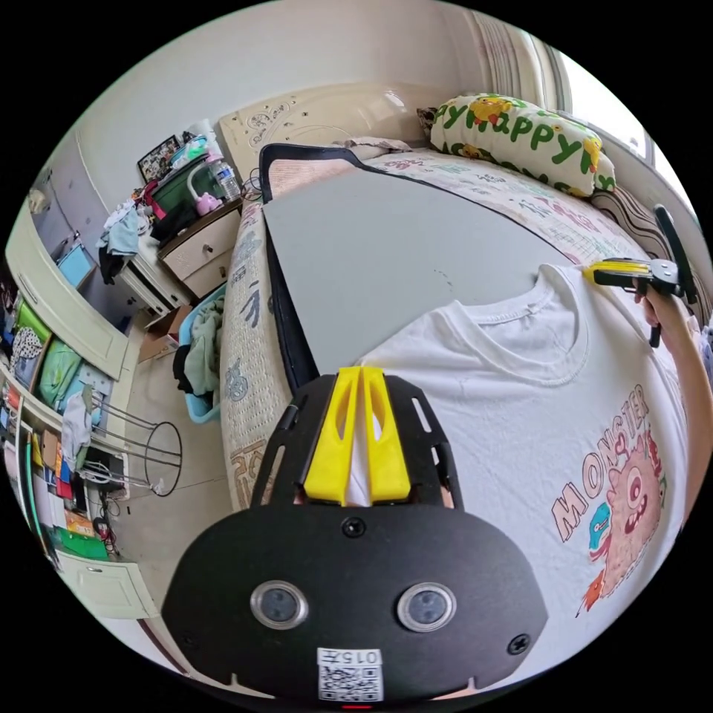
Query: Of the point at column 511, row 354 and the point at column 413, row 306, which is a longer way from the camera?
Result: point at column 413, row 306
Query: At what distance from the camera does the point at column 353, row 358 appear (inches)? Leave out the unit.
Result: 8.6
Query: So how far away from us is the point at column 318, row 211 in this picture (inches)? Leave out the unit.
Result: 18.3
